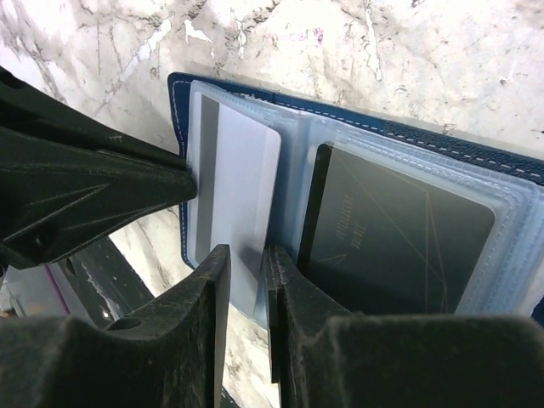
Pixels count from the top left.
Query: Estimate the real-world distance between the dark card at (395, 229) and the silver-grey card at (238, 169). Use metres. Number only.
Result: 0.066
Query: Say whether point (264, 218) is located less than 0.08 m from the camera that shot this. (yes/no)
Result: No.
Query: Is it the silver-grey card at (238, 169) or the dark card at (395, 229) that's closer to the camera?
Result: dark card
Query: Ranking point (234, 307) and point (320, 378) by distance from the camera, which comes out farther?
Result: point (234, 307)
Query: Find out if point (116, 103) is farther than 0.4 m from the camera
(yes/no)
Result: No.
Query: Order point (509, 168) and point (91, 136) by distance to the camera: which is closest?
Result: point (509, 168)
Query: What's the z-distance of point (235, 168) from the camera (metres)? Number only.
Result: 0.148
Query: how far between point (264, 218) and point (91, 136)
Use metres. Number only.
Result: 0.078
